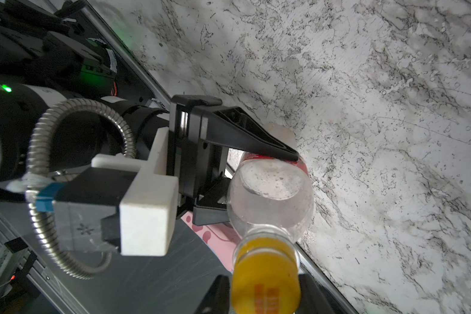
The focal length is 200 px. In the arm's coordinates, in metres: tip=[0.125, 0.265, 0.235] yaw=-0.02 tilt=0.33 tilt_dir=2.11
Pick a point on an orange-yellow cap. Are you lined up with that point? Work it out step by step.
Orange-yellow cap: at (266, 292)
Spot straight below the gripper: (267, 288)
Gap right in the image ~ 0.003 m
Gap up in the image ~ 0.012 m
Image right, in the arm's axes = (cos(yaw), sin(yaw)) = (cos(-0.02), sin(-0.02)) = (1.000, -0.020)
Image up, in the arm's axes = (-sin(yaw), cos(yaw)) = (0.020, 1.000)
Move = gap right * image right + gap up * image up = 0.003 * (1.000, -0.020) + 0.012 * (0.020, 1.000) = (0.003, 0.012) m
New position = tip + move = (0.125, 0.265) + (0.003, 0.012) = (0.128, 0.277) m
Distance to move = sqrt(0.003**2 + 0.012**2) = 0.012 m
Lined up (within 0.02 m)? 0.012 < 0.02, so yes
